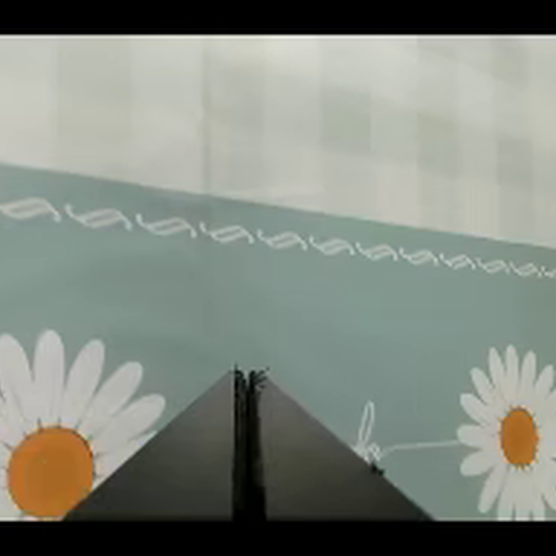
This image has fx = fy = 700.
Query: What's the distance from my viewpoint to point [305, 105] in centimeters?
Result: 40.6
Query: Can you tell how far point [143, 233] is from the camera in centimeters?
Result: 33.9
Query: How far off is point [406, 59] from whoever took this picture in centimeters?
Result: 45.9
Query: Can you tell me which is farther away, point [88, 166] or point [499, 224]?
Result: point [499, 224]
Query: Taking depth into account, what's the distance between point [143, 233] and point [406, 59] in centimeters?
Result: 22.7
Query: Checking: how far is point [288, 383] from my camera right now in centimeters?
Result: 37.5
